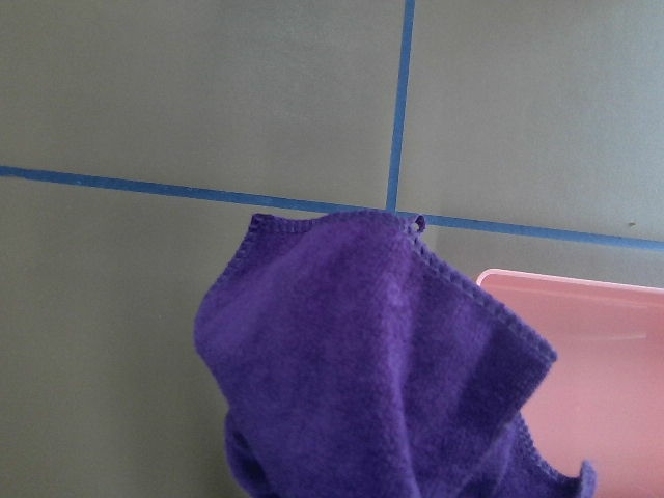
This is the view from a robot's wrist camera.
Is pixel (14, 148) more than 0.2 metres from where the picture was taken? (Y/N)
Y
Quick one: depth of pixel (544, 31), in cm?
50.4 centimetres
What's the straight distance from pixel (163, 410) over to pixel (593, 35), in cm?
57.7 centimetres
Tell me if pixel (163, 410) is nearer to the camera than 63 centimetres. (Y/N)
Y
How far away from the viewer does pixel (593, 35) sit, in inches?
20.1 inches
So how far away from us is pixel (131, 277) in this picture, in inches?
17.2 inches
